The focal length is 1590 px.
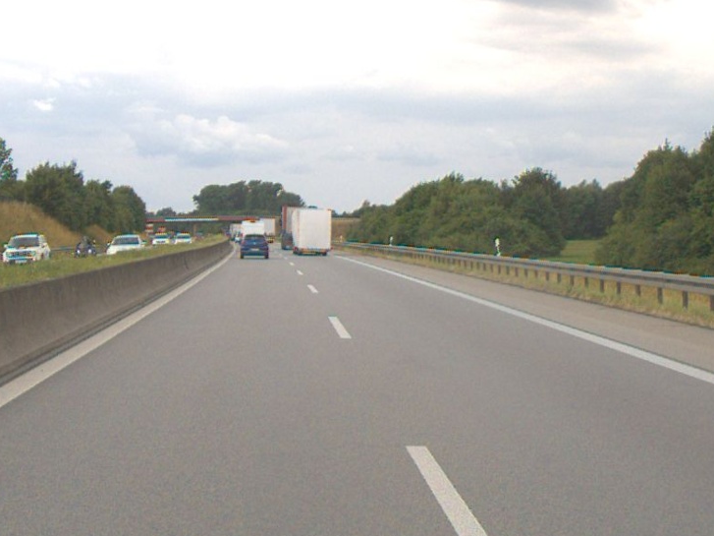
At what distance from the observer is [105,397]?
47.7 feet

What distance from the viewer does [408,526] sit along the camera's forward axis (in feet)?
27.0

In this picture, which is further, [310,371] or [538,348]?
[538,348]

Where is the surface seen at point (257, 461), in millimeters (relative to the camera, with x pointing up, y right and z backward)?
(-1223, -664, -10545)

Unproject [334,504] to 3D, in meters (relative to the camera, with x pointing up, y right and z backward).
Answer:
(-1.26, -0.13, -8.96)

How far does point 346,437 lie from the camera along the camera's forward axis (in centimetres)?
1186

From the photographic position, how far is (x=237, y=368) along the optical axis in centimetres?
1780

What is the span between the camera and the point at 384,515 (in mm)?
8601

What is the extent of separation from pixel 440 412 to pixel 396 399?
118 centimetres

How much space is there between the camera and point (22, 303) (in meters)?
19.2

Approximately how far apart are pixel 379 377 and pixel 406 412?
3205 mm

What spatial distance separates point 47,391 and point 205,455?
4.60 meters

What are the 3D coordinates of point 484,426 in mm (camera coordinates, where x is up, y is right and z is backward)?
(-1185, 1000, -12568)

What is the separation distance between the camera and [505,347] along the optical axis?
20922mm

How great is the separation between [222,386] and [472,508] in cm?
720

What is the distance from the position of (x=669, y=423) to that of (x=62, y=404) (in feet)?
17.1

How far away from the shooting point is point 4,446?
11.2 metres

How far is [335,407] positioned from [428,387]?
205cm

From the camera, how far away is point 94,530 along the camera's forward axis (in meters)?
8.22
